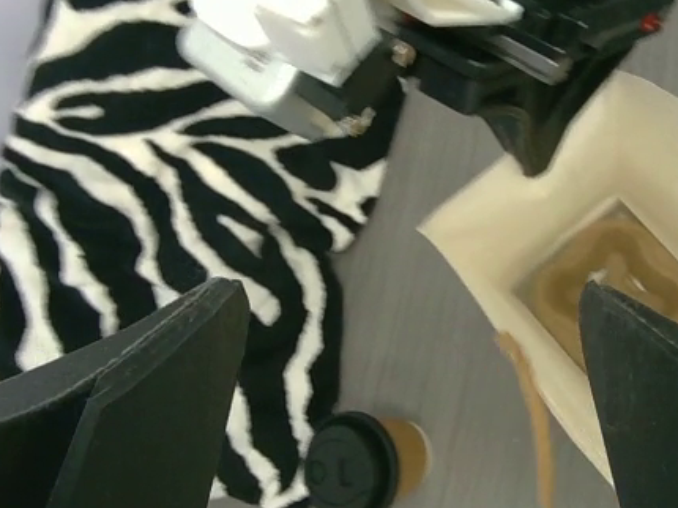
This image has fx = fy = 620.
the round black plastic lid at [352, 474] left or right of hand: Left
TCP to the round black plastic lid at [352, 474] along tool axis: 7.3 centimetres
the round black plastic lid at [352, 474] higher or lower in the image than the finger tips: Lower
